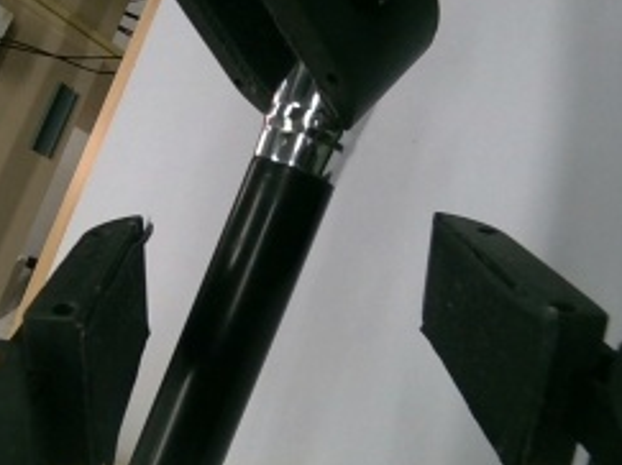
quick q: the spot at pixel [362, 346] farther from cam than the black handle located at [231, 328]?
Yes
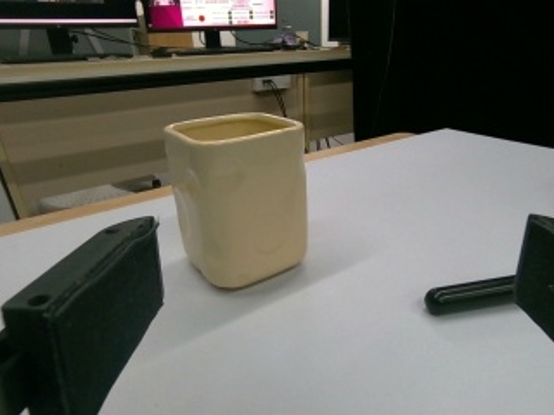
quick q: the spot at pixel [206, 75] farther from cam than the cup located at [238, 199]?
Yes
